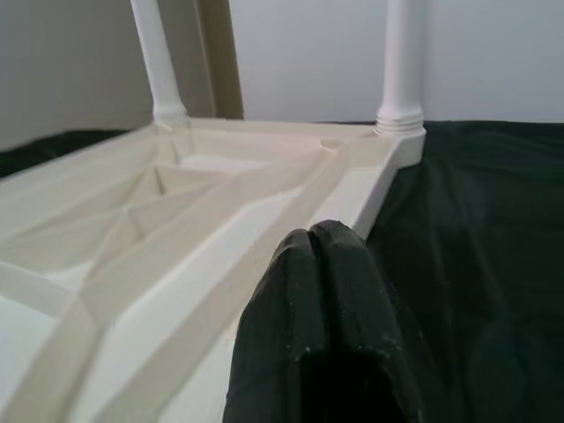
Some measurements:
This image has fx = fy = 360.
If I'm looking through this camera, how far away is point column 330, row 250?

Around 7.4 centimetres.

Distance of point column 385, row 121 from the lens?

Around 38.7 centimetres.

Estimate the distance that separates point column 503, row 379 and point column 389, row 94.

Around 28.9 centimetres.

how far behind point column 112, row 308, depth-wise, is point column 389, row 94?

Around 16.8 centimetres.

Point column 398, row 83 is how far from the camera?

Around 36.9 centimetres.

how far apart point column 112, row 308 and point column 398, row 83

Around 33.0 centimetres.

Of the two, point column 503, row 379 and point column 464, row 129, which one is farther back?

Point column 464, row 129.

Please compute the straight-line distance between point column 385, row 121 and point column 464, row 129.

Around 15.6 centimetres.

